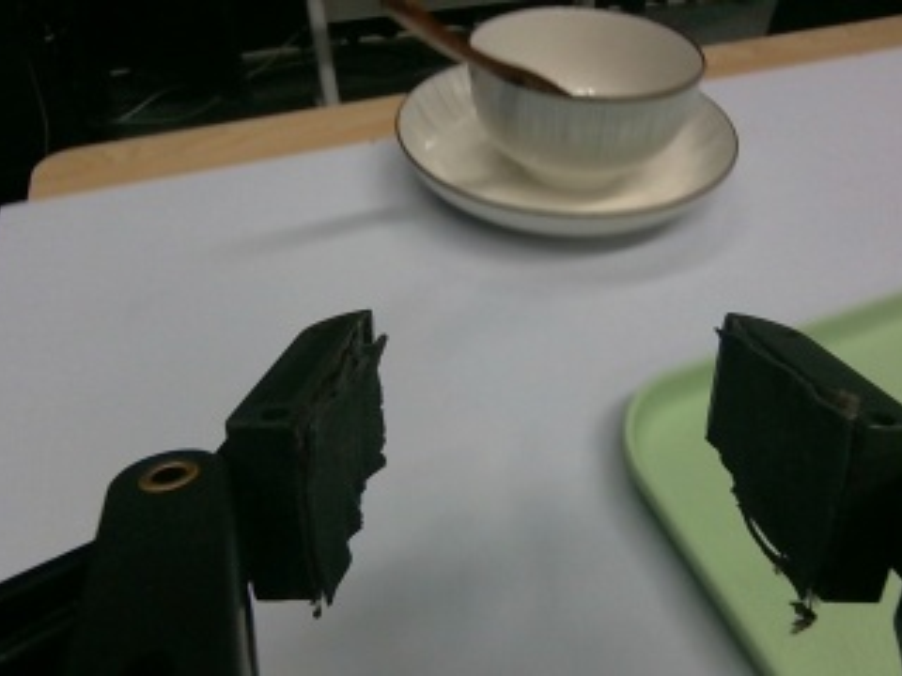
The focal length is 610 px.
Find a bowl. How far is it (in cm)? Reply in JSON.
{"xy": [629, 66], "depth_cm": 32.8}
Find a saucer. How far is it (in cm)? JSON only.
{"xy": [666, 184], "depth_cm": 32.2}
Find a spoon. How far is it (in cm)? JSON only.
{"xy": [525, 77], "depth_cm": 26.7}
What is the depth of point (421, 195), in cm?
33.0
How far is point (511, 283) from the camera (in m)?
0.282
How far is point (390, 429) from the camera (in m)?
0.225
